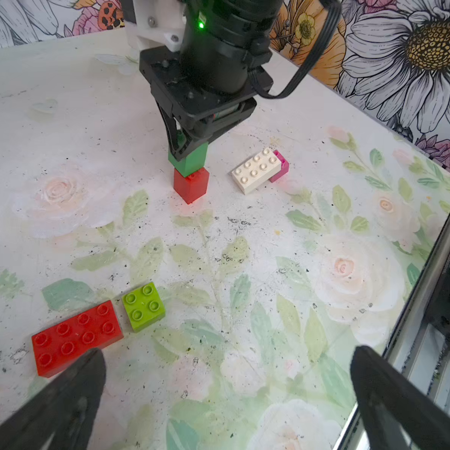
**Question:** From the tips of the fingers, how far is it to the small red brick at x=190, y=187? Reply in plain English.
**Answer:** The separation between the fingertips and the small red brick at x=190, y=187 measures 23.4 cm.

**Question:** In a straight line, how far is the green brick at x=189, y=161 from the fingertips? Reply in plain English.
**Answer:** The gap from the gripper tips to the green brick at x=189, y=161 is around 22.5 cm.

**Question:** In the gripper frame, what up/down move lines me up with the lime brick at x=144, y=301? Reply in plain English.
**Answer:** The gripper's vertical error to the lime brick at x=144, y=301, expressed in its own frame, is 8.3 cm down.

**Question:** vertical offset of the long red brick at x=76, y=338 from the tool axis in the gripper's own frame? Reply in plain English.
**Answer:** In the gripper frame, the vertical correction needed to align with the long red brick at x=76, y=338 is 9.2 cm down.

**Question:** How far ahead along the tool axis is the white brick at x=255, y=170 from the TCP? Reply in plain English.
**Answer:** The approach-axis offset between the TCP and the white brick at x=255, y=170 is 27.8 cm.

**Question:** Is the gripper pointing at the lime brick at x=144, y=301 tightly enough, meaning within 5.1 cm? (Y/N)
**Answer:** N.

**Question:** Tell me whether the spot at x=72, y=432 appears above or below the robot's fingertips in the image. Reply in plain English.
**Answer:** In the image, the spot at x=72, y=432 is below the robot's fingertips.

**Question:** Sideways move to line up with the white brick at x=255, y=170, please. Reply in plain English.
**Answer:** The lateral move that lines the hand up with the white brick at x=255, y=170 is 3.3 cm right.

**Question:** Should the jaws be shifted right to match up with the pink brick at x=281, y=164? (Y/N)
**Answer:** Y.

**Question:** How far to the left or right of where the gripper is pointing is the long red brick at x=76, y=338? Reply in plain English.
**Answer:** Seen from the wrist camera, the long red brick at x=76, y=338 is offset from the fingertips by 13.0 cm left.

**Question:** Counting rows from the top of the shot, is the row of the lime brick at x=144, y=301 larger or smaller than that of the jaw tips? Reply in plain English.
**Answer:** The row number is smaller for the lime brick at x=144, y=301.

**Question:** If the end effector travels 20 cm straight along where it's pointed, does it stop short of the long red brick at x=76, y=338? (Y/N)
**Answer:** N.

